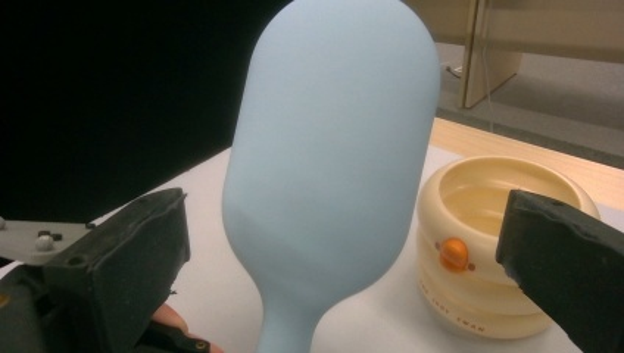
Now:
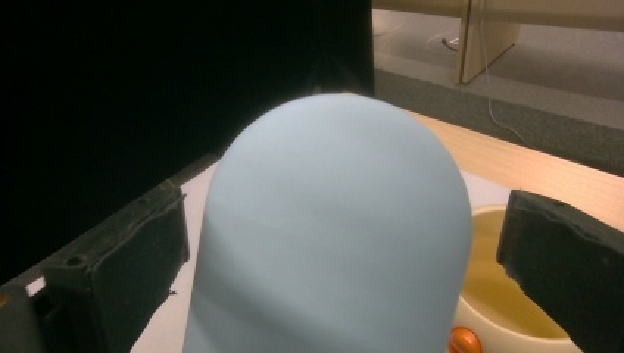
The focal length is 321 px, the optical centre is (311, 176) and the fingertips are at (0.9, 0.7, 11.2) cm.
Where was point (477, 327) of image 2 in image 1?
[465, 236]
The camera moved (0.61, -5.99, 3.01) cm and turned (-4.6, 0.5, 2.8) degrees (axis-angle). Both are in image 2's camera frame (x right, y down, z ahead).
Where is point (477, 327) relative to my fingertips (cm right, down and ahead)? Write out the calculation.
In image 1: (465, 236)
Lens distortion: small
With the camera's turn undone = (465, 236) rotated by (4.6, -0.5, -2.8) degrees = (462, 202)
Disparity in y = 202 - 327 = -125 px
Pixels from centre = 202 - 176 = 26 px
Depth = (focal length × move down - pixels from centre × move ahead) / disparity = (321 × (-5.99) - 26 × 3.01) / (-125) = (-1922.79 - 78.26) / (-125) = -2001.05 / (-125) = 16.0 cm
Right of the camera = (x - centre x) × depth / focal length = (477 - 311) × 16.0 / 321 = 8.3 cm
Down from the camera = (y - centre y) × depth / focal length = (327 - 176) × 16.0 / 321 = 7.5 cm
Offset = (right, down, depth) - fingertips = (8.3, 7.5, 16.0) - (0.9, 0.7, 11.2) = (7.4, 6.8, 4.8) cm
Is that point where the fingertips would close? no
